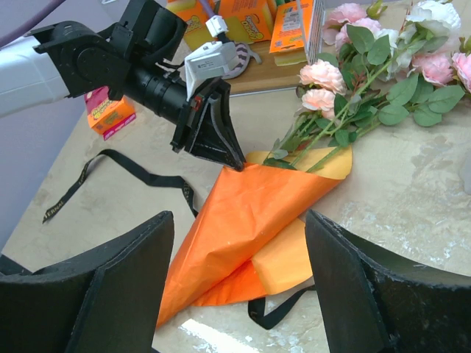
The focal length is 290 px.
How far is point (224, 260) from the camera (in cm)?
40.7
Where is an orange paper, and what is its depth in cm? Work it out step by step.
Pixel: (231, 259)
Endpoints: (236, 171), (269, 293)
Span in pixels = sqrt((269 - 236)^2 + (293 - 171)^2) = 126 px
True span: about 17.2 cm
Distance from the camera = focal length * true span / span in pixels = 290 * 17.2 / 126 = 39.6 cm
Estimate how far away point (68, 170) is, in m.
0.703
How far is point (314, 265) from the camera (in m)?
0.128
